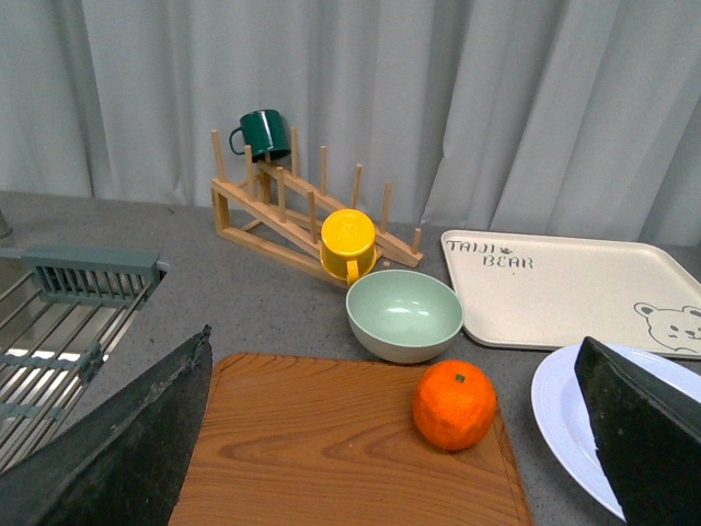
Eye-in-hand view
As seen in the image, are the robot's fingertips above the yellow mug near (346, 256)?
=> No.
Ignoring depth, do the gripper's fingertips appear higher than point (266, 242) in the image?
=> No.
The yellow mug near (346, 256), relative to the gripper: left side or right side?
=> To bring the tool in line with the yellow mug near (346, 256), nudge it left.
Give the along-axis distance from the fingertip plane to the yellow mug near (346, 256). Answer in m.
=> To be level with the yellow mug near (346, 256), the gripper must still advance 0.389 meters.
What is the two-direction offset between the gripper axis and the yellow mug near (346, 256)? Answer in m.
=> The alignment correction needed for the yellow mug near (346, 256) in the gripper frame is 0.013 meters left and 0.186 meters down.
